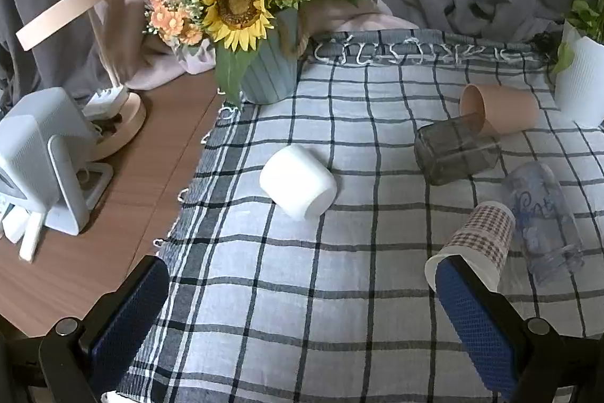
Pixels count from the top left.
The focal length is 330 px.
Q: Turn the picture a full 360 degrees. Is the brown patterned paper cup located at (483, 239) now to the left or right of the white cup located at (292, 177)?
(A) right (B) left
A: A
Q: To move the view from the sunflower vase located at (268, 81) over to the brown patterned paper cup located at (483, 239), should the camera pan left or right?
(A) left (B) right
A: B
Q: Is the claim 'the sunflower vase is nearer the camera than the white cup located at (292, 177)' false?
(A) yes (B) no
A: A
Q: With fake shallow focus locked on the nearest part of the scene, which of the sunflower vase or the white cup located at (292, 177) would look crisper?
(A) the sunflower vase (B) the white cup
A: B
